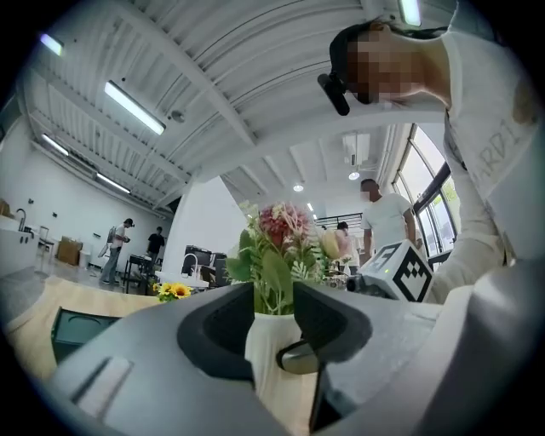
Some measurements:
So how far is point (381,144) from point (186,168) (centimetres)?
655 cm
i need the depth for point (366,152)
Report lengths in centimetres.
430 cm
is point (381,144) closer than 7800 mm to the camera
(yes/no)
Yes
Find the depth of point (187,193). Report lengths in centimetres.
236 cm
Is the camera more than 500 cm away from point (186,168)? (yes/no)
No
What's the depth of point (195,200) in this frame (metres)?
2.46 m
